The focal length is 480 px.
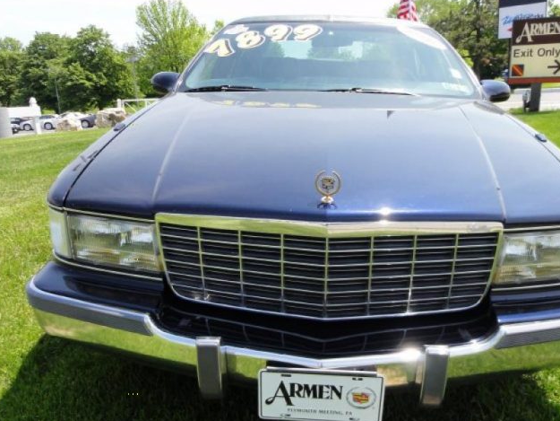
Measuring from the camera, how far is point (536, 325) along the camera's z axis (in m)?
1.54

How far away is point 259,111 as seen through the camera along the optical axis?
2.25m

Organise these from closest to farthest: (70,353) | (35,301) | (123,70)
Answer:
(35,301) < (70,353) < (123,70)

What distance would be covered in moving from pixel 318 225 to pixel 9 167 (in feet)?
28.2

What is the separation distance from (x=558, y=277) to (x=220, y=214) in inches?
47.7

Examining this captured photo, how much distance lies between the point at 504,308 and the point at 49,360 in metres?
2.17

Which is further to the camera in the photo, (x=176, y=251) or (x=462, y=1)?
(x=462, y=1)

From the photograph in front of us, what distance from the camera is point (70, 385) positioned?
2.27 metres

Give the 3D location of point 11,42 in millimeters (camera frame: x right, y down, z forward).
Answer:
(-40056, -25038, 74543)

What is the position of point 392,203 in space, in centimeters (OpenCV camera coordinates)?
(36, -2, 153)

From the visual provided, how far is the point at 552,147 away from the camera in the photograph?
78.9 inches

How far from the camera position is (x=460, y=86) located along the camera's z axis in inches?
110

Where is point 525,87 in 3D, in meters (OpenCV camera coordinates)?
(22.08, -11.03, 42.12)

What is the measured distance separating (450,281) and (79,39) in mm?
63295

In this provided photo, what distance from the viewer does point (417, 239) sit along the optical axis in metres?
1.53

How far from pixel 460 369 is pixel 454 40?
1749 inches

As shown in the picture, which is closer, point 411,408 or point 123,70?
point 411,408

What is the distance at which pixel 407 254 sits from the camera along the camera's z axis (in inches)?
60.8

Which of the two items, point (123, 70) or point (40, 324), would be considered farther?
point (123, 70)

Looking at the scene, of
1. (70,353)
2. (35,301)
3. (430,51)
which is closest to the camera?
(35,301)

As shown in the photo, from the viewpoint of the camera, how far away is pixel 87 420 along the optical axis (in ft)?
6.70

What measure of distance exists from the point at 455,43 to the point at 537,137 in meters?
42.9

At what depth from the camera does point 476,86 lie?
2.81 metres
